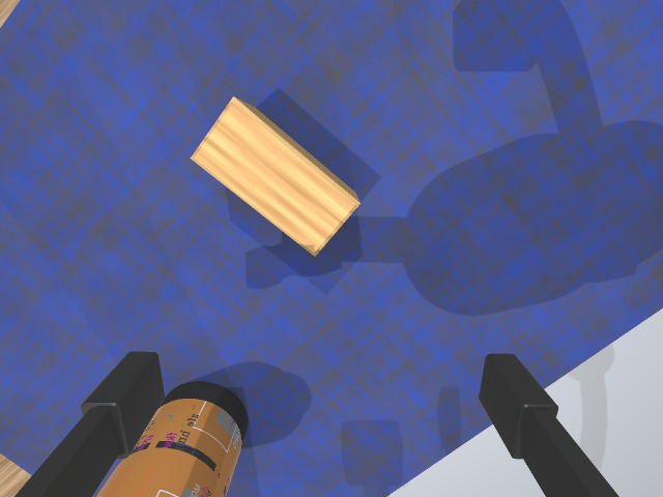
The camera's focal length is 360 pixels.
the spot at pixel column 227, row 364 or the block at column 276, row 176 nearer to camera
block at column 276, row 176
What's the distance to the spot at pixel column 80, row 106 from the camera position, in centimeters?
16.7
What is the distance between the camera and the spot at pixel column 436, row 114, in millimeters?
165
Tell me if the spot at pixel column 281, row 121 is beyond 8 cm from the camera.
Yes.
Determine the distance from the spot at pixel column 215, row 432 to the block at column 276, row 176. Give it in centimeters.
13.0
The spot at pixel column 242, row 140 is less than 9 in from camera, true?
Yes.
